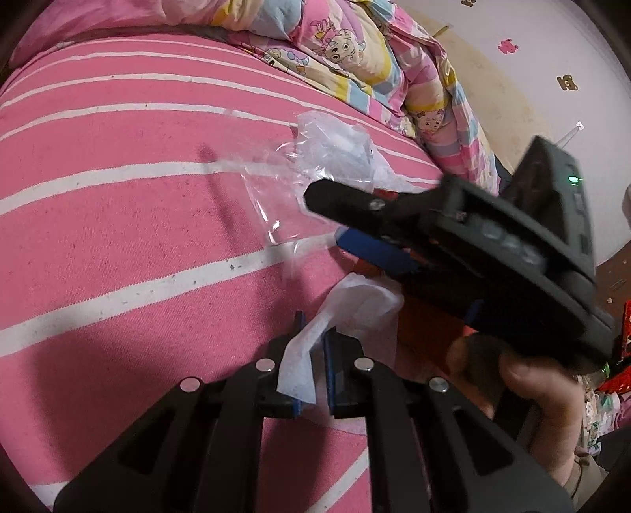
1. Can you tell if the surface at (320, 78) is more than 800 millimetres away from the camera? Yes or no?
No.
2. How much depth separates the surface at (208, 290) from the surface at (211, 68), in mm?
88 millimetres.
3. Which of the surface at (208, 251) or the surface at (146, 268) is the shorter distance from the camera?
The surface at (146, 268).
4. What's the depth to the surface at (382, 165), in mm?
271 millimetres.
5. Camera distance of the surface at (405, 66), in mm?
433 millimetres.
